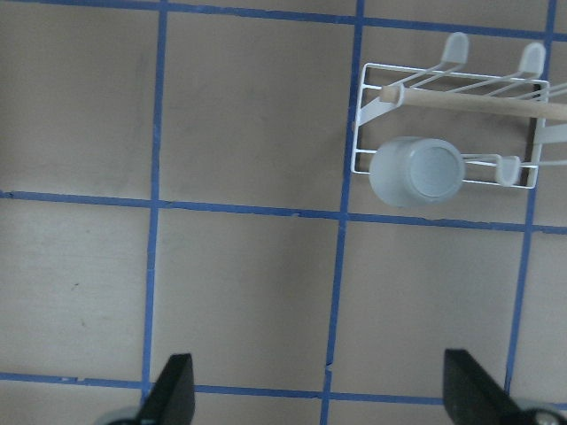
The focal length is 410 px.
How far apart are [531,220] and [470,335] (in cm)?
16.9

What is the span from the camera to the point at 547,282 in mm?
541

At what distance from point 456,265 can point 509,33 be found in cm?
29.6

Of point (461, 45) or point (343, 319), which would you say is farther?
point (343, 319)

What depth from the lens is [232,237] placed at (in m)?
0.53

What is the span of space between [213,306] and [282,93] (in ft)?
0.94

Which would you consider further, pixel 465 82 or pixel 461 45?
pixel 465 82

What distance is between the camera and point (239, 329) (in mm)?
541

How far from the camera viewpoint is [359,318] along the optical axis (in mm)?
543

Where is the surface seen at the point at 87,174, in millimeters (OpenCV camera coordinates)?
(-247, -49, 515)

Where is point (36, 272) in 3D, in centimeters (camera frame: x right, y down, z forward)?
(-31.8, 7.5, 52.7)

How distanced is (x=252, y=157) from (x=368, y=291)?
229 mm

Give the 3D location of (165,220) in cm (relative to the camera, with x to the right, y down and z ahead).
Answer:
(-15.2, 0.8, 52.3)

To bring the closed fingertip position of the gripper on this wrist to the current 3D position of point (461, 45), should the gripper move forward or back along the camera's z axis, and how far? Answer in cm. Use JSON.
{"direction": "forward", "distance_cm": 19.1}

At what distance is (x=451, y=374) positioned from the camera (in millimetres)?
139

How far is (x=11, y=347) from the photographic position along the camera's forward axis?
53.7 centimetres

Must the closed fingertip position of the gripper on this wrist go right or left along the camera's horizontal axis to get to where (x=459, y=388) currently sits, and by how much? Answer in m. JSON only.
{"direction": "right", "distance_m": 0.044}

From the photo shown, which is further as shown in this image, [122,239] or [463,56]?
[122,239]

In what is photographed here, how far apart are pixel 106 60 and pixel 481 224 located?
511mm

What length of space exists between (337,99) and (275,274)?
234mm

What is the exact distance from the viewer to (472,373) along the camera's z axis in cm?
12.6

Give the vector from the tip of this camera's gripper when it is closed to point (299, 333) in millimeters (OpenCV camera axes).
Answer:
(8, 100, 383)

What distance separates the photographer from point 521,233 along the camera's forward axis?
53.2 cm

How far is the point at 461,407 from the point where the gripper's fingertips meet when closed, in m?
0.05

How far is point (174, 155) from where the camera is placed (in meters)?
0.51
